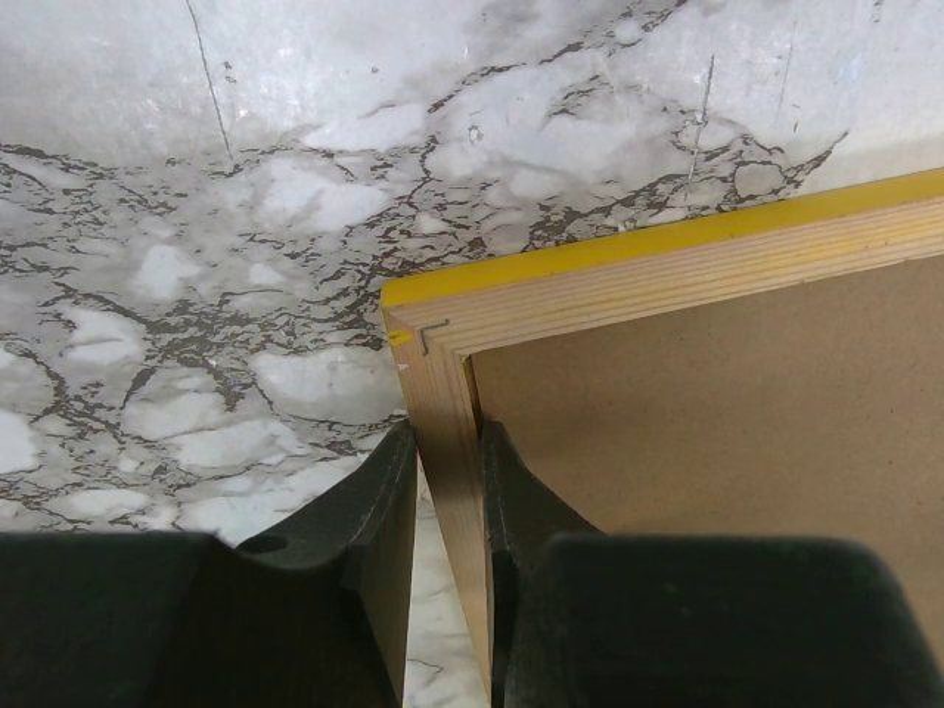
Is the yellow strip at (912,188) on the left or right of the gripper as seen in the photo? right
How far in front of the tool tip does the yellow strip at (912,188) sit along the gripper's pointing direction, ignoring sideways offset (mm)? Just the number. 40
